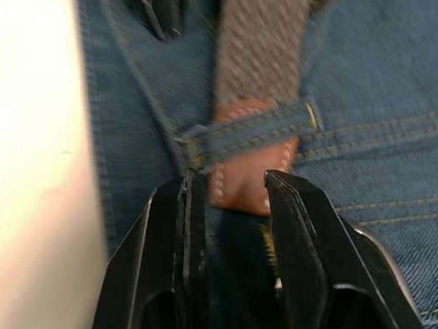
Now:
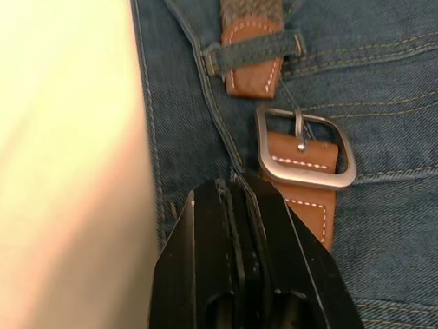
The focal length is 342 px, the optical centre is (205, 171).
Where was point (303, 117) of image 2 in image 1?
moved
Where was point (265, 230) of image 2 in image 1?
on the gripper
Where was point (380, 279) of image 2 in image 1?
out of view
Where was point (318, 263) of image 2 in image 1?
on the gripper
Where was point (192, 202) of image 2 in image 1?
on the gripper
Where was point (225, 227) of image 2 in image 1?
on the gripper
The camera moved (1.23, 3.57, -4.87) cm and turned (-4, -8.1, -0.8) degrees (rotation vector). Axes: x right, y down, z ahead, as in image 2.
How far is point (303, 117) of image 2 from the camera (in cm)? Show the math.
Match in image 1: it moved, so can't triangulate
Estimated depth ≈ 14.9 cm
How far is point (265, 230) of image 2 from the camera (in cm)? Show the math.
Match in image 1: it moves with the camera, so can't triangulate
Estimated depth ≈ 6.5 cm
